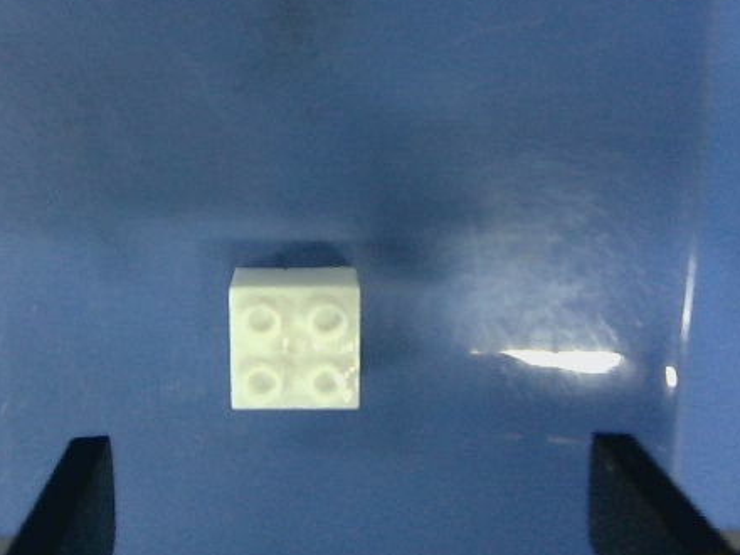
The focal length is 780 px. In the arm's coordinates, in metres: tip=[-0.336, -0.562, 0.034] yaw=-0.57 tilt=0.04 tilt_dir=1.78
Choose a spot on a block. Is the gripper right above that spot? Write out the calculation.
Block: pixel (295, 318)
Spot straight below the gripper: (348, 386)
Gap right in the image ~ -0.013 m
Gap up in the image ~ 0.018 m
Image right, in the arm's axes = (cos(yaw), sin(yaw)) = (cos(-0.57), sin(-0.57)) = (0.842, -0.540)
Image up, in the arm's axes = (-sin(yaw), cos(yaw)) = (0.540, 0.842)
Move = gap right * image right + gap up * image up = -0.013 * (0.842, -0.540) + 0.018 * (0.540, 0.842) = (-0.001, 0.022) m
New position = tip + move = (-0.336, -0.562) + (-0.001, 0.022) = (-0.337, -0.540) m
Distance to move = sqrt((-0.001)**2 + 0.022**2) = 0.022 m
Lined up (within 0.02 m)? 0.022 >= 0.02, so no
